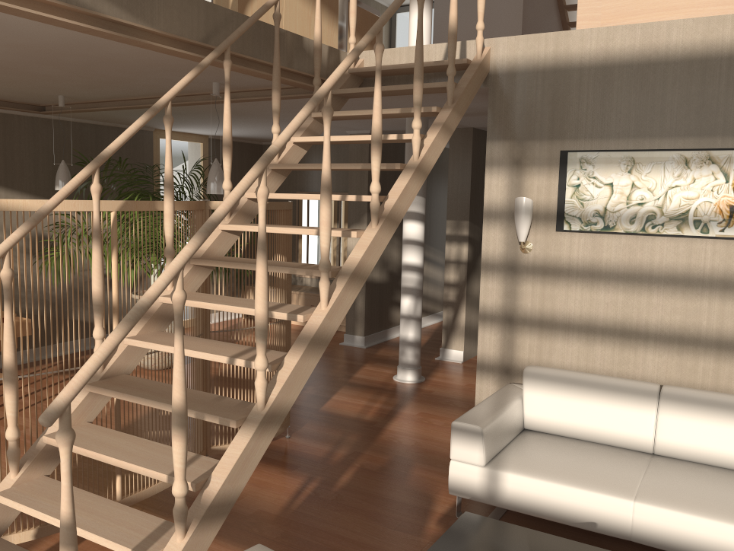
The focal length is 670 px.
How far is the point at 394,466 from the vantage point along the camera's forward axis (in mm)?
4259

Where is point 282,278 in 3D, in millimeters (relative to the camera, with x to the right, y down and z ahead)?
(-553, 17, 4418)

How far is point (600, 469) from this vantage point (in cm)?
328

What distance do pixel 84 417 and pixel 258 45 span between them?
90.3 inches

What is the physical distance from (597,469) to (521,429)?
595 millimetres

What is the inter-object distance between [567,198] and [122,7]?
2654 mm

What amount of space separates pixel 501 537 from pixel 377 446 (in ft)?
6.14

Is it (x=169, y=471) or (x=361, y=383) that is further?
(x=361, y=383)

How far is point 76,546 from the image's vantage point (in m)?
1.89

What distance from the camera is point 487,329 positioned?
4438 mm

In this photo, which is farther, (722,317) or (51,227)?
(51,227)

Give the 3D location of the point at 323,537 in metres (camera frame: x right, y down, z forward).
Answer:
(-0.22, 1.30, 3.36)

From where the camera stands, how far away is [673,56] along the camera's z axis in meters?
3.74

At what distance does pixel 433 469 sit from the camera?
424 cm

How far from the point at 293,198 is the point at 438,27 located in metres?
5.53

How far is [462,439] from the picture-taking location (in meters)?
3.38

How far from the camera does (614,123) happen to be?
12.9ft

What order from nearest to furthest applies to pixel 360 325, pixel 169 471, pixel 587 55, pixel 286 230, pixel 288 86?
pixel 169 471
pixel 286 230
pixel 587 55
pixel 288 86
pixel 360 325

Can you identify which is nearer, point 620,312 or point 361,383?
point 620,312

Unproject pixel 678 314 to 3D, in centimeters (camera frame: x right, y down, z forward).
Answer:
(177, 22, 385)

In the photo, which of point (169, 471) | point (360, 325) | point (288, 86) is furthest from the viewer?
point (360, 325)

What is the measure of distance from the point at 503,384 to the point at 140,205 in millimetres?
2518

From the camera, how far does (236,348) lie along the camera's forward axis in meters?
2.95
